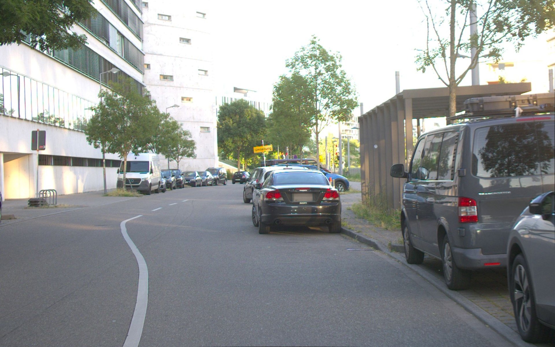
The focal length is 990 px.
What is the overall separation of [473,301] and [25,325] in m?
4.71

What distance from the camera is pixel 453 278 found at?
11.5 m

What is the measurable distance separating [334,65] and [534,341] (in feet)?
122

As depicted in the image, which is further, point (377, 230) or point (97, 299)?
point (377, 230)

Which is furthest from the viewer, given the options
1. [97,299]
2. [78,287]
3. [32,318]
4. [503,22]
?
[503,22]

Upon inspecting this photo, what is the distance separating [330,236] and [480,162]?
1013 cm

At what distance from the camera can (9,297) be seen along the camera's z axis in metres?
11.5

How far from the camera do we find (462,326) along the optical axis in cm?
918

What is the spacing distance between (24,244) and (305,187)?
231 inches

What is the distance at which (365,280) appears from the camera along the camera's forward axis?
41.8 feet

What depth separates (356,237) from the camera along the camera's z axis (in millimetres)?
20271

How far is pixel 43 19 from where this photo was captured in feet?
56.6

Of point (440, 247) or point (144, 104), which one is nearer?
point (440, 247)

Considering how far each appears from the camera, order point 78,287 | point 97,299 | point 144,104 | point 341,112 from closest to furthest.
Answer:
point 97,299
point 78,287
point 341,112
point 144,104

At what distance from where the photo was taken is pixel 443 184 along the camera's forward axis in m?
11.8

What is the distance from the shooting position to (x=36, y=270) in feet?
47.0

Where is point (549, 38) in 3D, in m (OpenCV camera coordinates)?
(4.60, -2.19, 16.66)

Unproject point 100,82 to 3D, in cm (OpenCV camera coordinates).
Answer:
(-1232, -607, 6950)

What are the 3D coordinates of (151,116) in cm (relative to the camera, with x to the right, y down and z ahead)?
(-700, -295, 5560)

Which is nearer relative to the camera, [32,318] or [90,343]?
[90,343]

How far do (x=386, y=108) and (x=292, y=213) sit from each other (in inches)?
197

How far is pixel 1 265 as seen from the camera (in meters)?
15.2

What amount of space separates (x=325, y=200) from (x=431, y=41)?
4.60 meters
